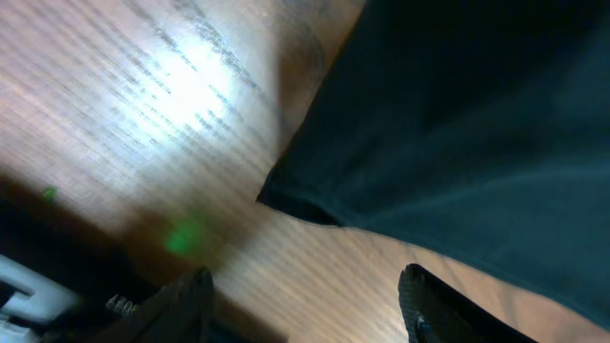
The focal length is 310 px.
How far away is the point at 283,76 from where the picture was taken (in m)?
0.131

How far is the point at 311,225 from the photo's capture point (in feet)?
0.555

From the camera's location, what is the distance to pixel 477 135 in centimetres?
14.8

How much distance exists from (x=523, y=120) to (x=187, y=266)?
0.630 feet

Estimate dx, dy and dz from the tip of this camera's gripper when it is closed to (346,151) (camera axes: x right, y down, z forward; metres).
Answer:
(0.020, -0.044, 0.053)

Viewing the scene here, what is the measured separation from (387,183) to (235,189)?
3.02 inches

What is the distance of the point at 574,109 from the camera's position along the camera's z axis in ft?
0.473

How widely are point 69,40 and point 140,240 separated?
0.331 feet

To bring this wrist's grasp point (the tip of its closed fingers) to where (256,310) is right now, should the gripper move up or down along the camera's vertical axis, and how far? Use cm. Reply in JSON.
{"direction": "down", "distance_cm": 5.5}

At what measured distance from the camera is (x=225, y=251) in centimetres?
17.4

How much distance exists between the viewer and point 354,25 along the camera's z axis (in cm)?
12.3

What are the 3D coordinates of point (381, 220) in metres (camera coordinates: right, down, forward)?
(0.040, 0.026, 0.169)

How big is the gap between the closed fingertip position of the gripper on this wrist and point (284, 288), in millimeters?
104

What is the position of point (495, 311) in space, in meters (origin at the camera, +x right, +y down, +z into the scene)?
(0.130, 0.097, 0.213)

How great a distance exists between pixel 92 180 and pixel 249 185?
0.075 metres

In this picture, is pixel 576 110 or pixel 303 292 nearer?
pixel 576 110

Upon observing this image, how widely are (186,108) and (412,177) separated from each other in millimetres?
113

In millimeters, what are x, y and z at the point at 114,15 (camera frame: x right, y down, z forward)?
(-74, -60, 117)

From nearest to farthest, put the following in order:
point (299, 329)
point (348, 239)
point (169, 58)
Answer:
1. point (169, 58)
2. point (348, 239)
3. point (299, 329)

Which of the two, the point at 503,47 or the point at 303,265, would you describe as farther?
the point at 303,265

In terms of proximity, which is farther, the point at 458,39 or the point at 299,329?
the point at 299,329

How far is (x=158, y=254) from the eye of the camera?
17.3 centimetres

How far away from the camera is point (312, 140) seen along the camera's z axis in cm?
14.5

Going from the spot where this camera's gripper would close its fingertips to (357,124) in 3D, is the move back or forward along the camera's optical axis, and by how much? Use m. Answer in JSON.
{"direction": "forward", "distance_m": 0.047}

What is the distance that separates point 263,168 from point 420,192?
8.2 cm

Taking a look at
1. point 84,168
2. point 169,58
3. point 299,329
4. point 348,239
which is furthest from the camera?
point 299,329

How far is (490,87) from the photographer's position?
0.450 ft
